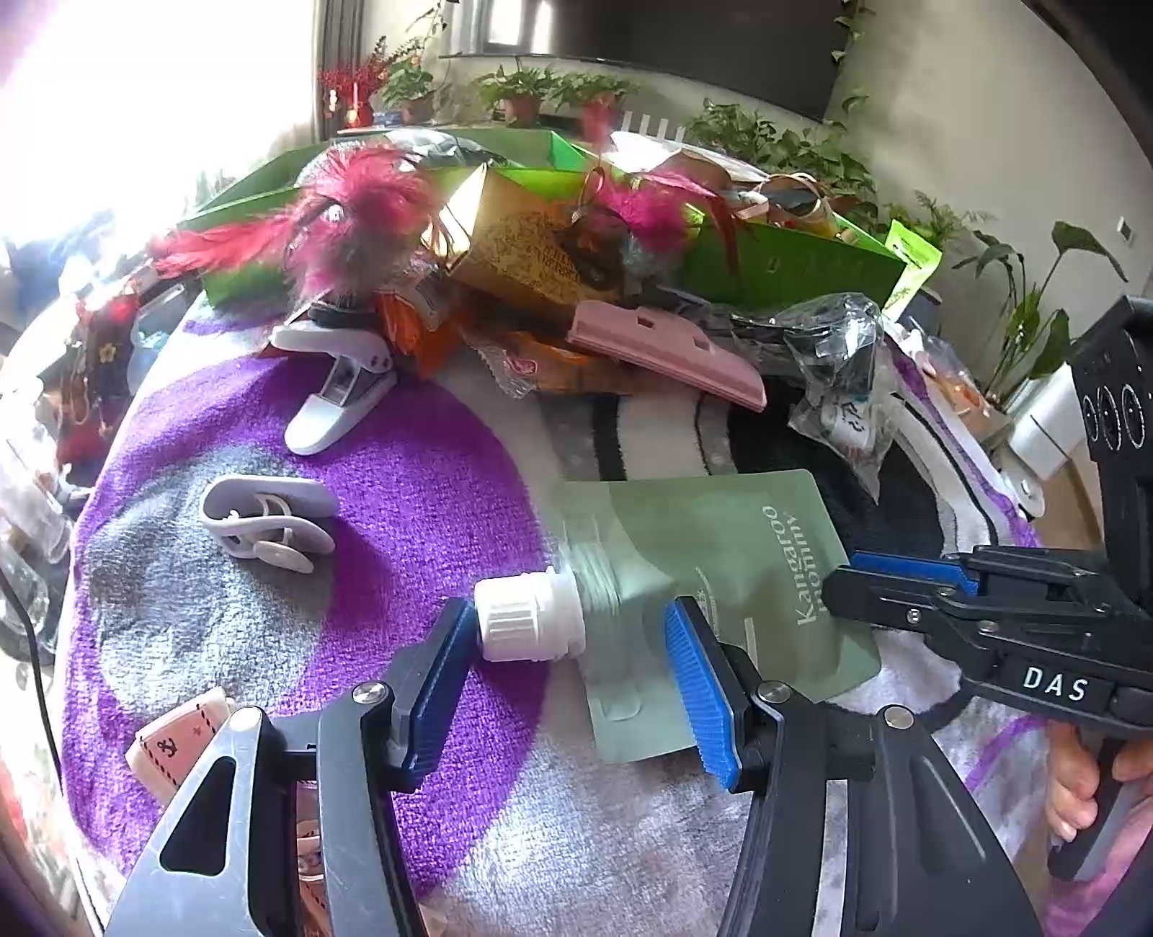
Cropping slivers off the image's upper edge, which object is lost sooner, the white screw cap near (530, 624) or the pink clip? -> the pink clip
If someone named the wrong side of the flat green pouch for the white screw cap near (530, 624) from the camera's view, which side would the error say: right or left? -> right
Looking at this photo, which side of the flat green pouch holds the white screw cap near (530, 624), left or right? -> left
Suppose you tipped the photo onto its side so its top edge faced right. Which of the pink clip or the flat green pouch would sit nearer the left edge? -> the flat green pouch
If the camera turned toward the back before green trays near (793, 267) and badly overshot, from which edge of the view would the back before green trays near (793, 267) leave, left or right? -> left
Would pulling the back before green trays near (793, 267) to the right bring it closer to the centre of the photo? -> no
